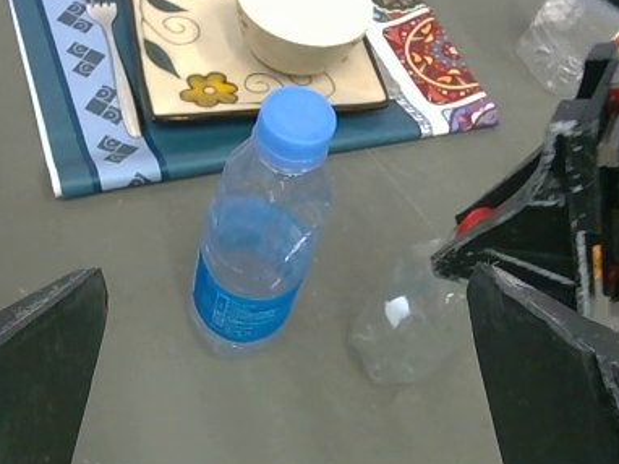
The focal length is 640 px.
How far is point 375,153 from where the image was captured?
0.55 meters

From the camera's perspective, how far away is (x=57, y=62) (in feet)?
1.70

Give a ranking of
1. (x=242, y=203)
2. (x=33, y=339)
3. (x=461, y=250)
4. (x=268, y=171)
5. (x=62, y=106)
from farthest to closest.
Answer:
1. (x=62, y=106)
2. (x=461, y=250)
3. (x=242, y=203)
4. (x=268, y=171)
5. (x=33, y=339)

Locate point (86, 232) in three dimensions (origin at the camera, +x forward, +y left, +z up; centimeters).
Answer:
(44.9, 16.0, -0.1)

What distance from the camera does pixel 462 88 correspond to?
0.60 m

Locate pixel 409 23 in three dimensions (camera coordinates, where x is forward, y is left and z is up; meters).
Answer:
(0.637, -0.101, 0.211)

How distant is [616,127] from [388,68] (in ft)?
1.27

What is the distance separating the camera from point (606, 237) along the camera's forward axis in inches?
10.25

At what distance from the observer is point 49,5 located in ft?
1.79

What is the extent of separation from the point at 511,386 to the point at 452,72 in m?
0.53

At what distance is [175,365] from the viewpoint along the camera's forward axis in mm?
417

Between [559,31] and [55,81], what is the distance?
18.43 inches

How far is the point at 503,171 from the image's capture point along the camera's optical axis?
0.57m

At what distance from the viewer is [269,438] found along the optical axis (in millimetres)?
408

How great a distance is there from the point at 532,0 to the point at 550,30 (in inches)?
4.62

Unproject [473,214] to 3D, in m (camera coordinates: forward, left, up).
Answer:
(0.334, -0.085, 0.009)

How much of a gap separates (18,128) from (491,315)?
1.460 ft

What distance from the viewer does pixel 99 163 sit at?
0.47 meters

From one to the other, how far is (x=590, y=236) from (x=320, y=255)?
0.25 metres

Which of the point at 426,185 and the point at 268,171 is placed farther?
the point at 426,185

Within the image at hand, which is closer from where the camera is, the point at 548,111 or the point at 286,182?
the point at 286,182

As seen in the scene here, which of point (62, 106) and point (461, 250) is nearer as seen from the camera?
point (461, 250)

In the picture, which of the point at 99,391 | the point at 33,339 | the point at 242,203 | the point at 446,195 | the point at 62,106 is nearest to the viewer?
the point at 33,339
